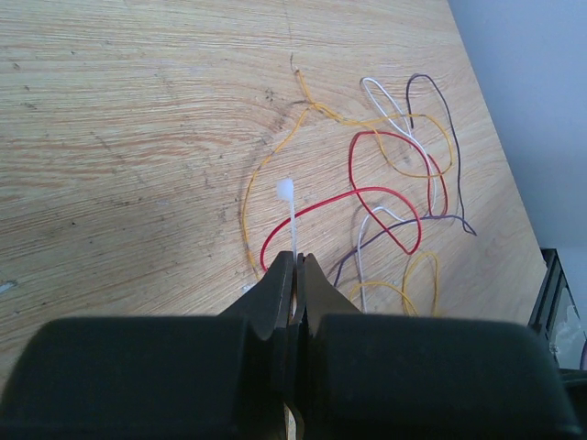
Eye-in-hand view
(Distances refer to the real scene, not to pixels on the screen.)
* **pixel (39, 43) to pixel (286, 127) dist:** 0.139 m
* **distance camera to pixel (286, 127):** 0.244 m
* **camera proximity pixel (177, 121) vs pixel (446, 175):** pixel (177, 121)
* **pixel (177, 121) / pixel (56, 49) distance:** 0.059 m
